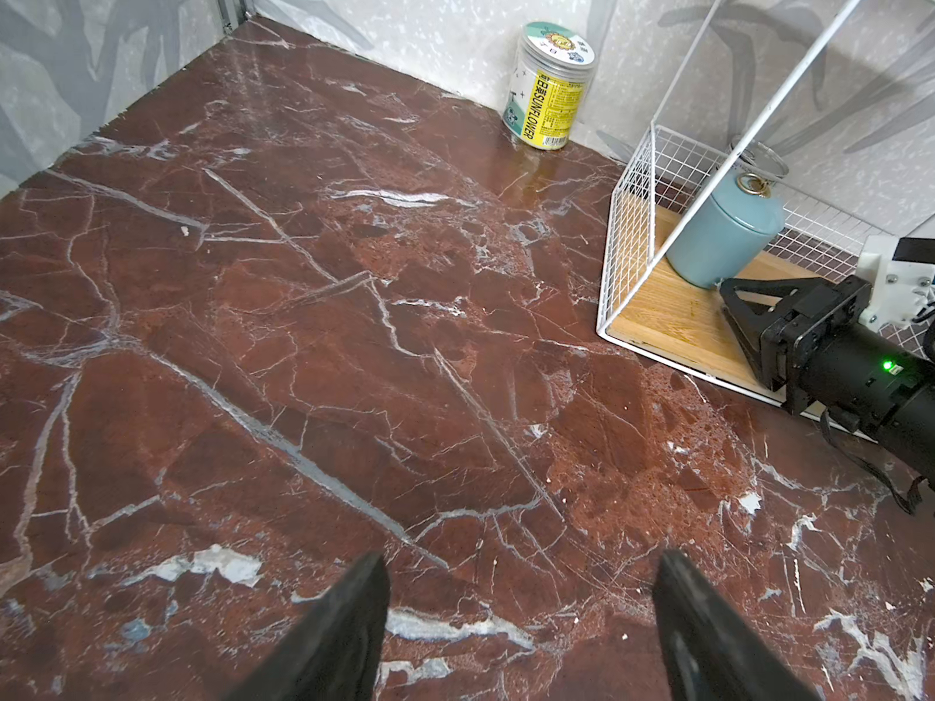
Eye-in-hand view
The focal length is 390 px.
- Which direction and how far sideways to align the fingertips with the small blue canister (inches)? Round it. Answer in JSON. Positive means right.
- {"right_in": 7}
- Determine the axial distance between the fingertips and the small blue canister. Use inches. Round it. Answer in JSON.
- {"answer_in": 11}
